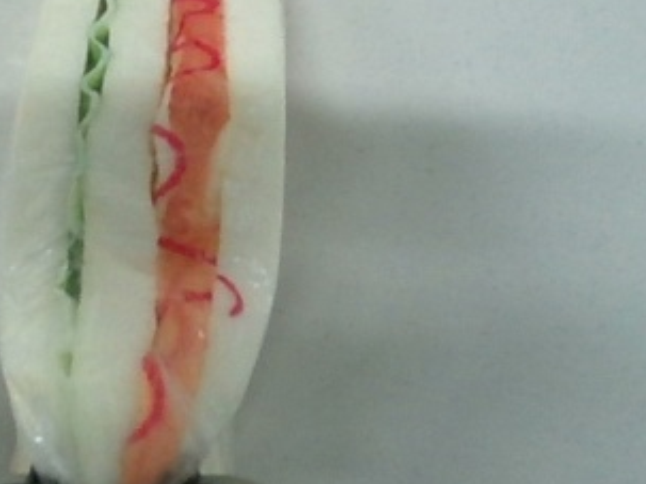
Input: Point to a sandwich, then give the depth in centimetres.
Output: (146,207), 13.7 centimetres
